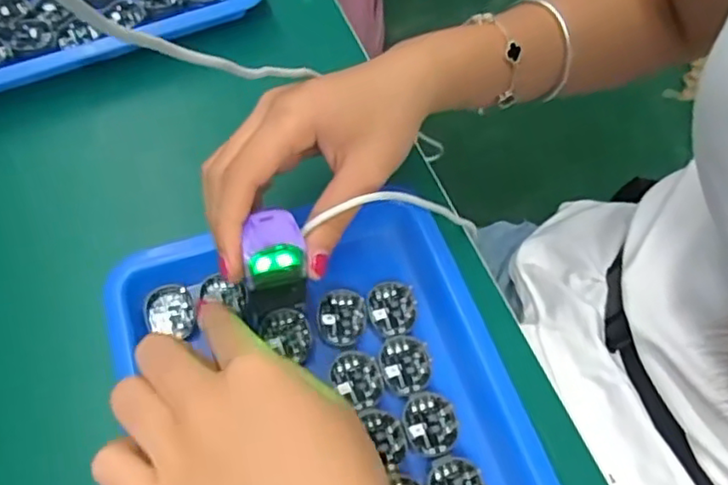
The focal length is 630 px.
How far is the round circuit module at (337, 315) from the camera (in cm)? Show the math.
Endpoints: (340, 288), (340, 349)
Real span ~ 3.1 cm
Span in pixels = 349 - 288 = 61 px
Depth = focal length * real span / span in pixels = 630 * 3.1 / 61 = 32.0 cm
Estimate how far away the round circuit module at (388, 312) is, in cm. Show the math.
Endpoints: (391, 281), (391, 337)
Real span ~ 2.9 cm
Span in pixels = 337 - 281 = 56 px
Depth = focal length * real span / span in pixels = 630 * 2.9 / 56 = 32.6 cm
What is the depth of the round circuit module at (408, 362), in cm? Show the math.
Endpoints: (404, 335), (404, 397)
Real span ~ 3.1 cm
Span in pixels = 397 - 335 = 62 px
Depth = focal length * real span / span in pixels = 630 * 3.1 / 62 = 31.5 cm
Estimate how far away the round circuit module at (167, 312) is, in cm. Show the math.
Endpoints: (175, 284), (175, 338)
Real span ~ 2.7 cm
Span in pixels = 338 - 284 = 54 px
Depth = focal length * real span / span in pixels = 630 * 2.7 / 54 = 31.5 cm
